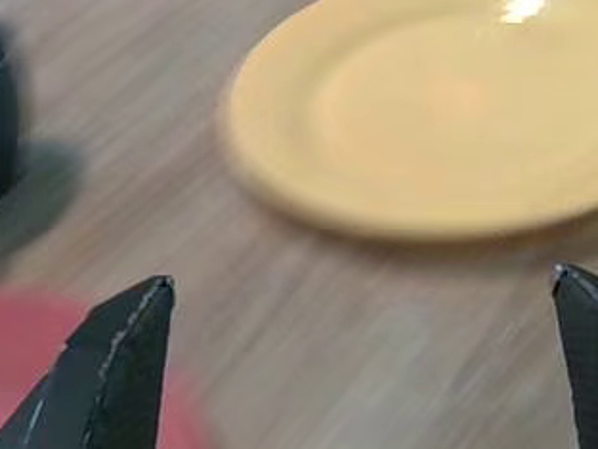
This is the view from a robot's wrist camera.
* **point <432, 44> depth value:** 40 cm
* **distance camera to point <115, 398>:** 8 cm
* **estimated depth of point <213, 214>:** 34 cm
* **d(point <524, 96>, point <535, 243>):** 9 cm
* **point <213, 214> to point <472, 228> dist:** 11 cm
